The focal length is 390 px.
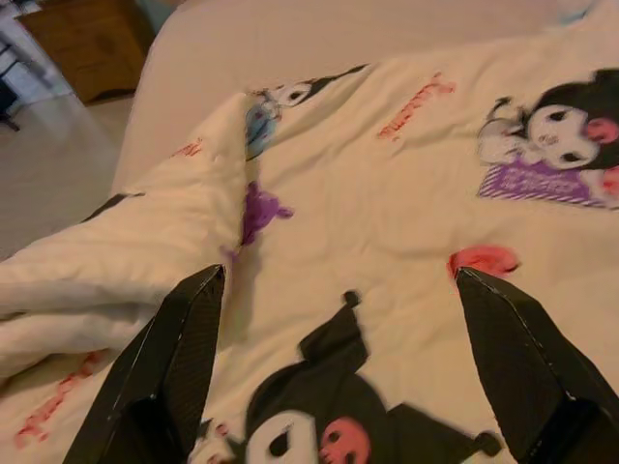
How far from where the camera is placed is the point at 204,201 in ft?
1.565

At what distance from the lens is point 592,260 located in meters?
0.407

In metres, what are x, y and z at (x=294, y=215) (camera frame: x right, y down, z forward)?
(-0.020, -0.020, 0.545)

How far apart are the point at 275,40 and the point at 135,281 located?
2.477 feet

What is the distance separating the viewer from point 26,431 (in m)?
0.391

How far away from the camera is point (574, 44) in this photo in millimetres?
615

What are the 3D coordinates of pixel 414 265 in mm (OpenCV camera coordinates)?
(122, 41, 458)

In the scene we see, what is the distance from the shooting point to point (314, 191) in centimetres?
56.7

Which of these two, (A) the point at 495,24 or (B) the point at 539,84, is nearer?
(B) the point at 539,84

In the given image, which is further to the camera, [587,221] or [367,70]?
[367,70]

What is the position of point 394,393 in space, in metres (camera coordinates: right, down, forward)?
(0.078, 0.149, 0.361)

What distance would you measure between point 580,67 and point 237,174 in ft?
1.732

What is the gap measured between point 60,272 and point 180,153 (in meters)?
0.244

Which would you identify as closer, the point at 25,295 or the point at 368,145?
the point at 25,295

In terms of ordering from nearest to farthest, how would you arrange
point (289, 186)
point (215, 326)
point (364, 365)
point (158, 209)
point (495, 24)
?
point (215, 326) < point (364, 365) < point (158, 209) < point (289, 186) < point (495, 24)

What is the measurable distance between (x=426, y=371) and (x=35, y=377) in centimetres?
40.9

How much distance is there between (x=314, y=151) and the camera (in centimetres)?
61.2

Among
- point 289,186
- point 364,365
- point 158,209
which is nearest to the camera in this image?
point 364,365

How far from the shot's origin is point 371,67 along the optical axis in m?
0.682

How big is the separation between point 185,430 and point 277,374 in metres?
0.337

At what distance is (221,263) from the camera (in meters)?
0.423

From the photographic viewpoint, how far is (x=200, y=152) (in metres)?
0.546

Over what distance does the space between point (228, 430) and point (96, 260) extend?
0.209 meters
